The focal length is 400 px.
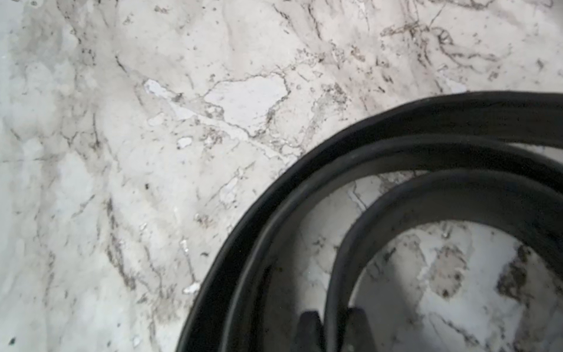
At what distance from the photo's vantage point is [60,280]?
5.58 inches

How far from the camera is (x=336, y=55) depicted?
15.1 centimetres

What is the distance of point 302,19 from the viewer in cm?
15.7

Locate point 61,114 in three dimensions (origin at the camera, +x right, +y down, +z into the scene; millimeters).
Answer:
(-83, -23, 158)

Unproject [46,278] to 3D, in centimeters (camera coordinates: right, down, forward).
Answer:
(-7.5, 2.9, 14.3)

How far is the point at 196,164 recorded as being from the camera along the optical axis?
0.146m

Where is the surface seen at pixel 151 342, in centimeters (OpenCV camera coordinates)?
(-3.8, 4.5, 13.3)

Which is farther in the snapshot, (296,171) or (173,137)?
(173,137)

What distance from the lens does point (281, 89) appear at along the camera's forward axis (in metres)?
0.150

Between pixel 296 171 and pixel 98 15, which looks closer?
pixel 296 171

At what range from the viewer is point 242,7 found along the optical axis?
6.39 inches

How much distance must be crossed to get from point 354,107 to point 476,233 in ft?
0.188

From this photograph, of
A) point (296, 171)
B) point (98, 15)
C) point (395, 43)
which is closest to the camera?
point (296, 171)

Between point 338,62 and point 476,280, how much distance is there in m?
0.085

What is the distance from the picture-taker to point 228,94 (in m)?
0.152

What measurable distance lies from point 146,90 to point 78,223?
4.9cm

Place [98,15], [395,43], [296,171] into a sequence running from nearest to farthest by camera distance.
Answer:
1. [296,171]
2. [395,43]
3. [98,15]

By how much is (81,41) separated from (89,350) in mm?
108

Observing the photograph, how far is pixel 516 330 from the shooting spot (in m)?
0.120

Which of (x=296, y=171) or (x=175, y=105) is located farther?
(x=175, y=105)

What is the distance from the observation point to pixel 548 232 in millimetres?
115

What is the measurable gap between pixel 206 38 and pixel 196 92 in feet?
0.076

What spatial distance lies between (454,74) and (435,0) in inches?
1.33
